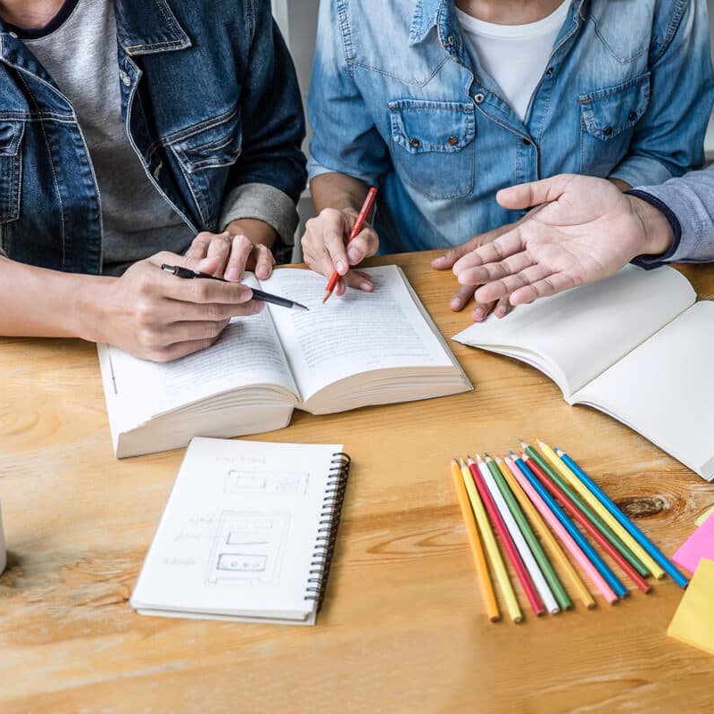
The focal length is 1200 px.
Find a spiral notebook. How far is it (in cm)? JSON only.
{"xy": [244, 533], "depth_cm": 87.9}
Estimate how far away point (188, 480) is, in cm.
92.0
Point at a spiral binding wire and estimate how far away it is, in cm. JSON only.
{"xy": [327, 527], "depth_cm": 88.6}
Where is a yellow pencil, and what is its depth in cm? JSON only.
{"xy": [475, 546], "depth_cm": 87.2}
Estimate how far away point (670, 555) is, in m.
0.879
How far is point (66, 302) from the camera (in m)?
1.020
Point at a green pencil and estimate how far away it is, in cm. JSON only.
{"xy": [530, 536], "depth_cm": 87.6}
